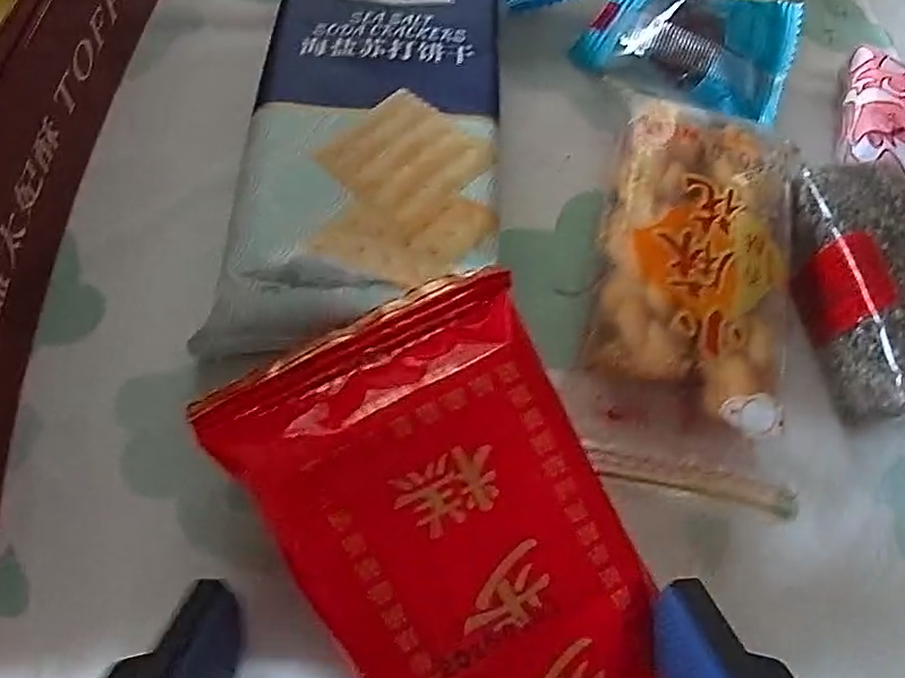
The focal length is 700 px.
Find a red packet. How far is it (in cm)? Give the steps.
Location: (417, 471)
Opposite edges: (350, 658), (619, 521)
Span in the image = sqrt((619 - 350)^2 + (658 - 521)^2) = 302 px
Physical span: about 4.9 cm
Distance = focal length * physical span / span in the image = 700 * 4.9 / 302 = 11.4 cm
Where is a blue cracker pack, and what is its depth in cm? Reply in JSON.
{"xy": [367, 180], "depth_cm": 13.1}
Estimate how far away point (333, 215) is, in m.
0.128
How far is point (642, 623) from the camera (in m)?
0.112
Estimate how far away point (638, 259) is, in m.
0.132
